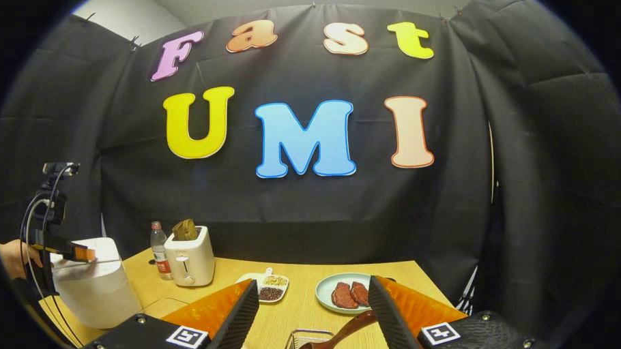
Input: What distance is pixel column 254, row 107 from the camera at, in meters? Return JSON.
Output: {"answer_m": 0.766}
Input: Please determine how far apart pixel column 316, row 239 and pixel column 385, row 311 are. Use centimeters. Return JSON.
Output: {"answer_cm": 65.5}
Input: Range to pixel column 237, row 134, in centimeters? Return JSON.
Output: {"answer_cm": 76.6}
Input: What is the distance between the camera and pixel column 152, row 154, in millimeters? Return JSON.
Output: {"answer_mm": 783}
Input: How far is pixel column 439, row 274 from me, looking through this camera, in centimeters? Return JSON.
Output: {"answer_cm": 67.9}
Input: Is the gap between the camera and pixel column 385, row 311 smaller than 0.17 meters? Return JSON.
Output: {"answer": true}
